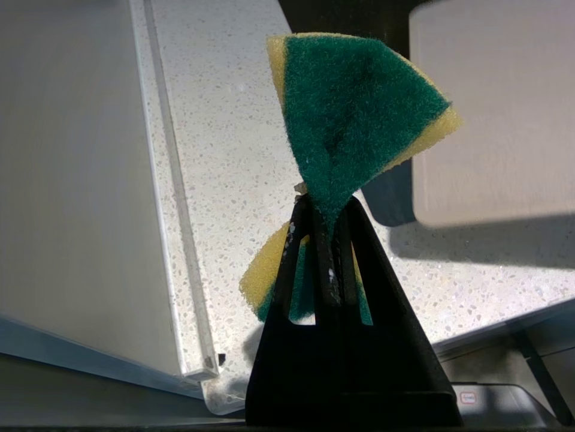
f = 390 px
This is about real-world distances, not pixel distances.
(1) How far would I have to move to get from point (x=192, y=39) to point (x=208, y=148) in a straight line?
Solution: 17.0 centimeters
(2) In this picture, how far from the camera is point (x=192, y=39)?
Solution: 46.7 centimeters
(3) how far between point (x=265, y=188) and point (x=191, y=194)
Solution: 6.9 centimeters
